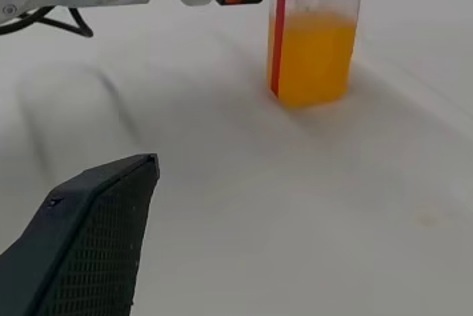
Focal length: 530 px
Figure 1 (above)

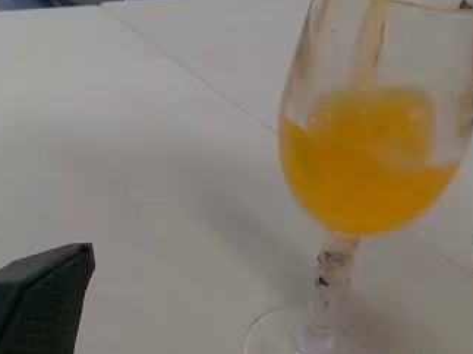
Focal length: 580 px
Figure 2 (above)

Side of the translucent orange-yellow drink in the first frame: right.
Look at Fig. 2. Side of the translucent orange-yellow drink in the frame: right.
